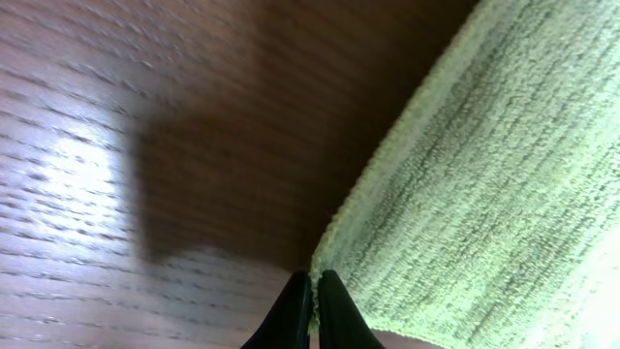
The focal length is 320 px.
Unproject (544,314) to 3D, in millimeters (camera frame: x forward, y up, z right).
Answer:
(143, -64, 106)

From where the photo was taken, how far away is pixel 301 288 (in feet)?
0.259

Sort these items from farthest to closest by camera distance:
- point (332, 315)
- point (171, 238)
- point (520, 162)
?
point (520, 162) → point (171, 238) → point (332, 315)

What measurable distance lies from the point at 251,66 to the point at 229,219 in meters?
0.042

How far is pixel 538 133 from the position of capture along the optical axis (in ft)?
0.343

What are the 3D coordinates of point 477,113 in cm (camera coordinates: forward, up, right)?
(9.6, 1.9, 5.0)

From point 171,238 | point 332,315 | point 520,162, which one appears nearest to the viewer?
point 332,315

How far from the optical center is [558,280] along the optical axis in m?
0.135

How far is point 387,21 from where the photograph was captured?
8.1 cm

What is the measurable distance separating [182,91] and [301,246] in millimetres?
56

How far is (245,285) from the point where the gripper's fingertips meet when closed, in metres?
0.021

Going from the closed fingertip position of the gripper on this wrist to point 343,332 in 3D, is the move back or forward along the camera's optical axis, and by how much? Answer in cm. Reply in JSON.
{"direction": "back", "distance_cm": 3.6}

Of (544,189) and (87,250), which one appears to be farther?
(544,189)

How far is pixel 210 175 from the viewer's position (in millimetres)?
82

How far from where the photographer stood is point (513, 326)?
14.2cm

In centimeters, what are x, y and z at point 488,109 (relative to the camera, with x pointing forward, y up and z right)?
(9.6, 2.0, 5.4)

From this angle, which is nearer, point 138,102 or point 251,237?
point 138,102

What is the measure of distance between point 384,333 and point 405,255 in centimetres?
4.0

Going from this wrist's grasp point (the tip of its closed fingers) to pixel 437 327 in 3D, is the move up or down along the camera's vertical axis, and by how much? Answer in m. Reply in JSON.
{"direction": "down", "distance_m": 0.029}

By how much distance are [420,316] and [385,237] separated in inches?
1.76

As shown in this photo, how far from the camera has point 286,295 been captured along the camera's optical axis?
0.245 ft

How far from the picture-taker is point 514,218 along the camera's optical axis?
115 millimetres

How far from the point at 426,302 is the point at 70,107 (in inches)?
5.01

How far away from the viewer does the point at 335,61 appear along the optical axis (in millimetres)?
81

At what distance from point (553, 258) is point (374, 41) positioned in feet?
0.388

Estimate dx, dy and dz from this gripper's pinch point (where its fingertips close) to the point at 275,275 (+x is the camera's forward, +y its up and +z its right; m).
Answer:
(0.006, 0.001, -0.011)

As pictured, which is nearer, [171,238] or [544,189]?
[171,238]
